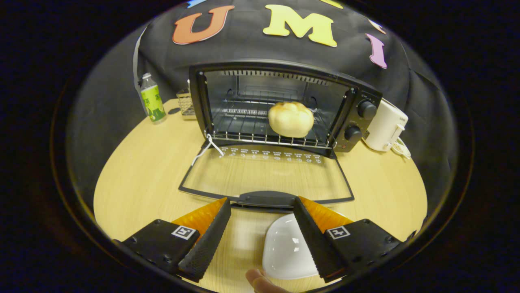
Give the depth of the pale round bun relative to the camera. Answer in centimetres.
18.3 centimetres
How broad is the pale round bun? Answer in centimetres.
7.0 centimetres
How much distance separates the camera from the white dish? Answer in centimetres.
13.2 centimetres
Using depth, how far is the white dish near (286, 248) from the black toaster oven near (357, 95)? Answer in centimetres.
28.2 centimetres
